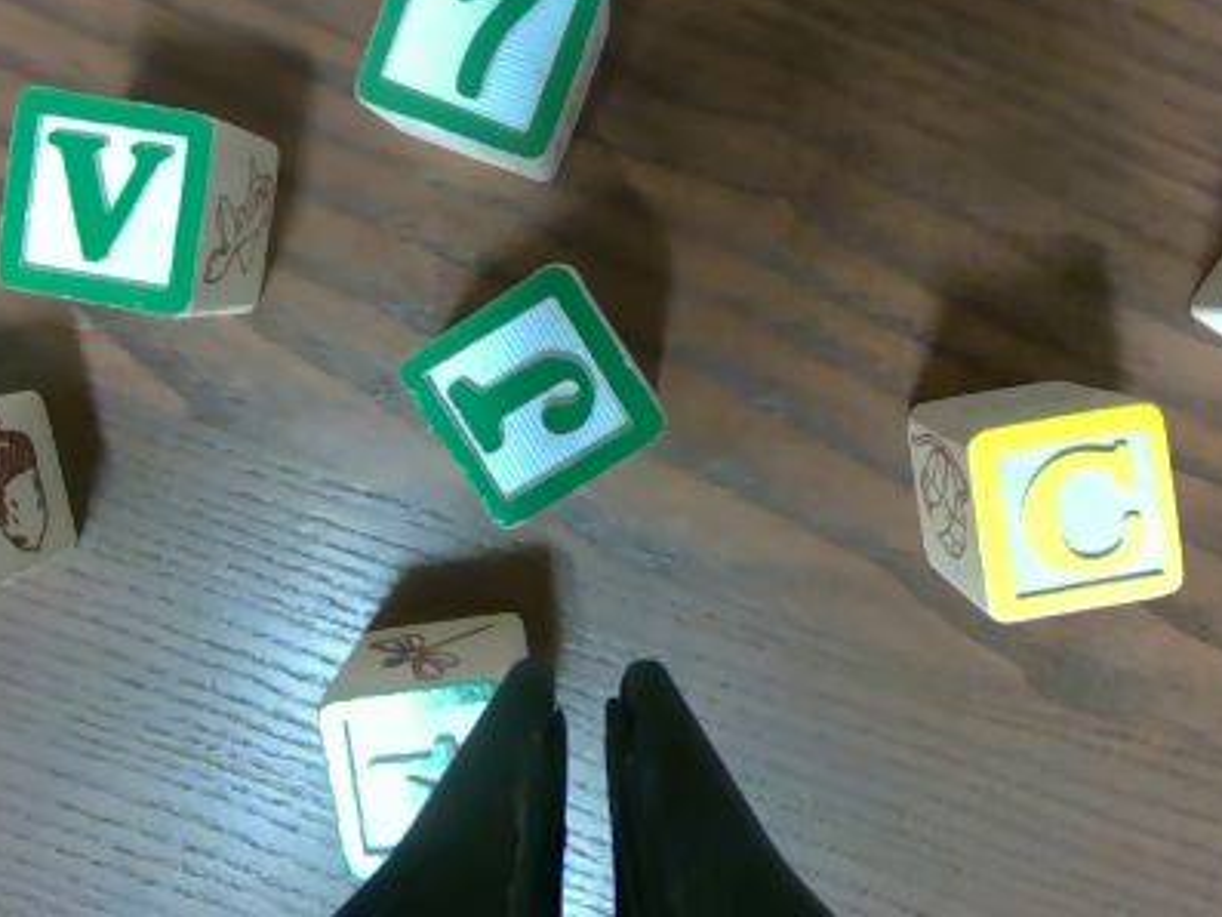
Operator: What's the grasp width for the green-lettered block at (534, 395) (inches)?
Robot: Close to 1.2 in.
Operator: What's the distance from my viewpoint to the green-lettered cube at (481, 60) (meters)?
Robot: I'd say 0.145 m.
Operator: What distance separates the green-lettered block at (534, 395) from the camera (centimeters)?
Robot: I'd say 14.8 cm.
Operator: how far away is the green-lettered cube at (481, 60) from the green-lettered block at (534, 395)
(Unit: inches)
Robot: 1.9 in
